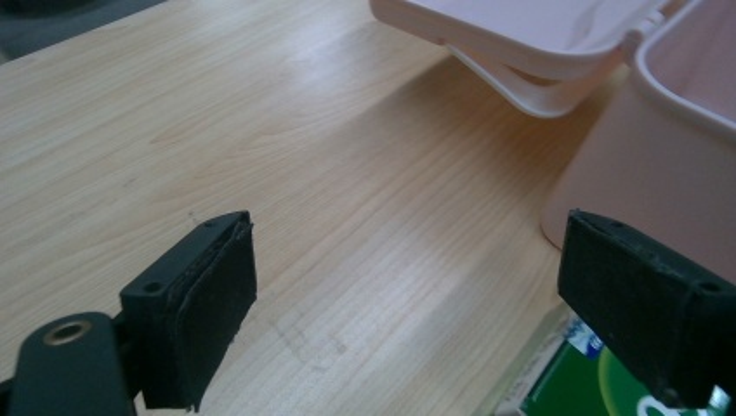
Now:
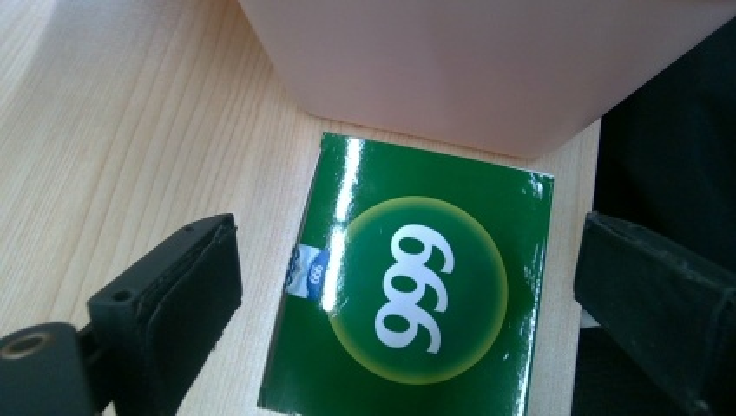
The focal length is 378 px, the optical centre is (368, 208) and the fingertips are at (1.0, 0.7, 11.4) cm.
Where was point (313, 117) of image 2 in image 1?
[545, 243]
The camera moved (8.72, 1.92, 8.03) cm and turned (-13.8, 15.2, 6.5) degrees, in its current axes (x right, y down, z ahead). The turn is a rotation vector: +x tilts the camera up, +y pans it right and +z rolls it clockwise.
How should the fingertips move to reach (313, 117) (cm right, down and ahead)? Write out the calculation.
Same point in image 1: (545, 243)
Lens distortion: small
Without the rotation = (545, 243) rotated by (13.8, -15.2, -6.5) degrees = (433, 138)
Shift in x = 433 − 313 = 120 px
Pixels from centre = 433 − 368 = 65 px
Depth = (focal length × move right − pixels from centre × move ahead) / shift = (378 × 8.72 − 65 × 8.03) / 120 = (3296.16 − 521.95) / 120 = 2774.21 / 120 = 23.1 cm
Right of the camera = (x − centre x) × depth / focal length = (313 − 368) × 23.1 / 378 = -3.4 cm
Down from the camera = (y − centre y) × depth / focal length = (117 − 208) × 23.1 / 378 = -5.6 cm
Offset = (right, down, depth) − fingertips = (-3.4, -5.6, 23.1) − (1.0, 0.7, 11.4) = (-4.4, -6.3, 11.7) cm
Between the fingers? no
